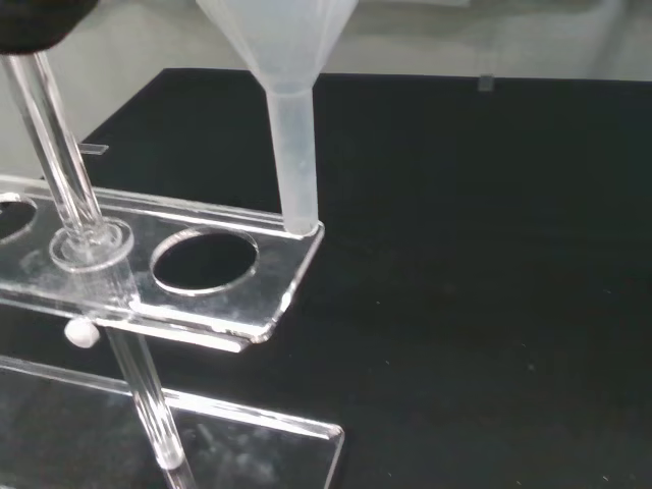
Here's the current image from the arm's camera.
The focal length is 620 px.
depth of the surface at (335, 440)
The depth is 0.394 m.
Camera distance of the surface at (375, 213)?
Estimated at 0.591 m.
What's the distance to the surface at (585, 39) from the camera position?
Somewhere near 0.875 m.
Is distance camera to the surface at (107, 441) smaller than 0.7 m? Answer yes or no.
yes
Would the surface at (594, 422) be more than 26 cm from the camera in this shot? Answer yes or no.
yes
